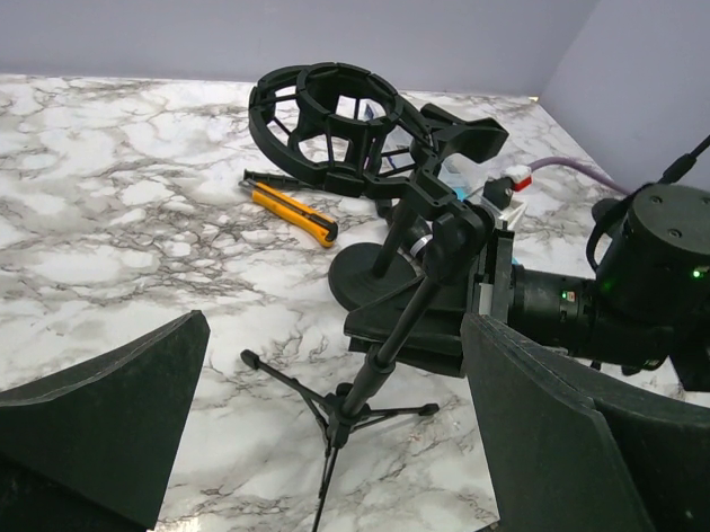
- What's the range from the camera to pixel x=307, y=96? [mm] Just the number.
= 200
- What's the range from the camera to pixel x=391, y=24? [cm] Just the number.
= 76.3
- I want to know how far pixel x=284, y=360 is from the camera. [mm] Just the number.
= 440
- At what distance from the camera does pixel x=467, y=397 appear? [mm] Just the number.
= 467
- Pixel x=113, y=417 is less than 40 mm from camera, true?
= Nope.
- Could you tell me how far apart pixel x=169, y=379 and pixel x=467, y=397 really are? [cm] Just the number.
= 40.2
